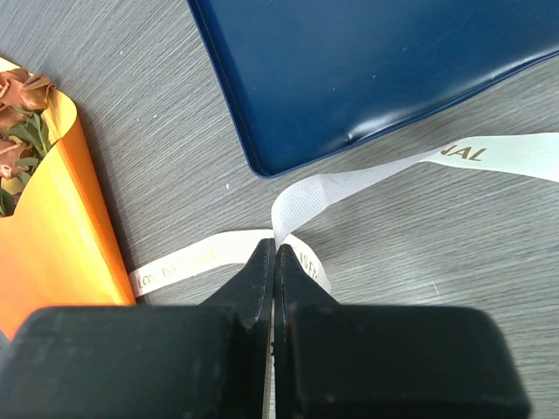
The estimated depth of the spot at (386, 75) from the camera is 194 mm.
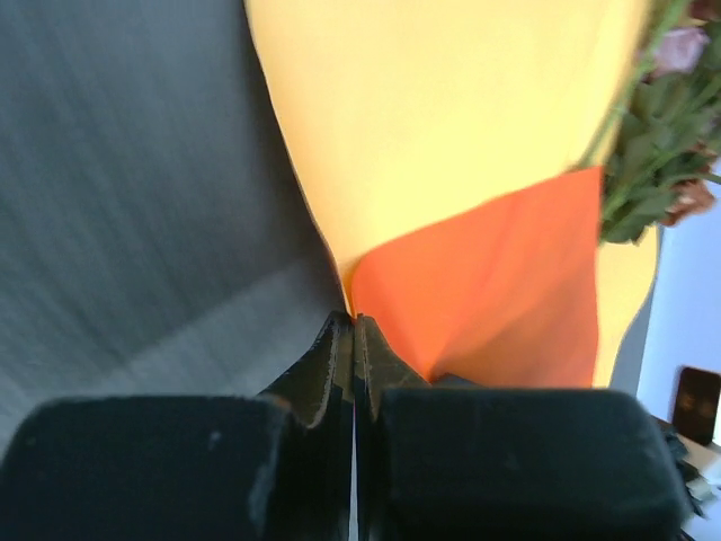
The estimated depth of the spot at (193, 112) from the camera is 128 mm.
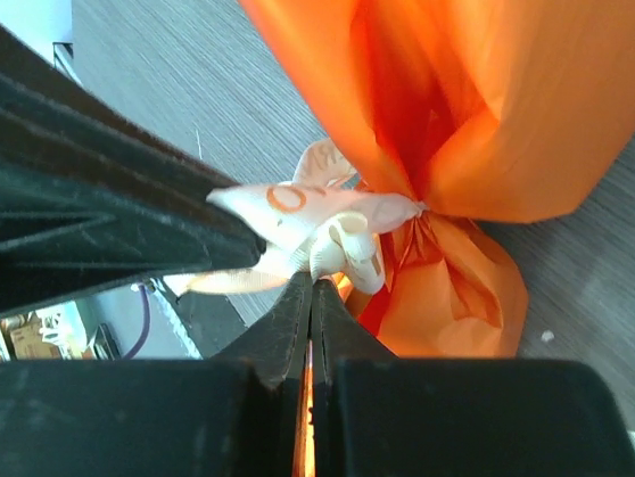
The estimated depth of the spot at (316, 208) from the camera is 114 mm.
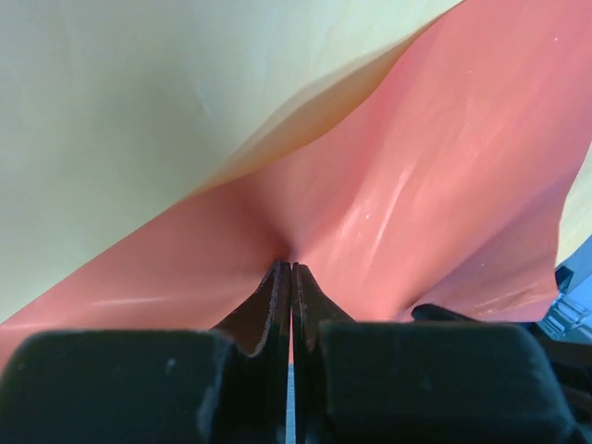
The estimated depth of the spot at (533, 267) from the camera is 350 mm.
